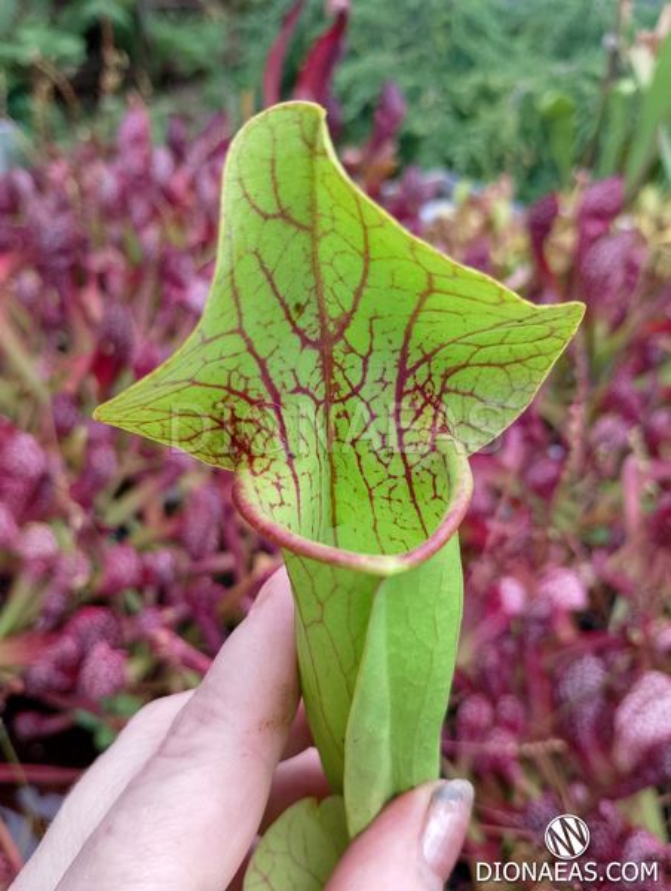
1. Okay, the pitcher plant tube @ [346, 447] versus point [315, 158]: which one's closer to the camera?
Point [315, 158]
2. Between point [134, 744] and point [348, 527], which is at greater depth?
Point [134, 744]
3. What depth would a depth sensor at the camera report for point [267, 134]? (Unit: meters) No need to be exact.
0.19 metres
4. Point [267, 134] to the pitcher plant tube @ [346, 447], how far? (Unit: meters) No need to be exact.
0.06 metres
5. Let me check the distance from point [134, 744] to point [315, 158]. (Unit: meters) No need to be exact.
0.15 metres
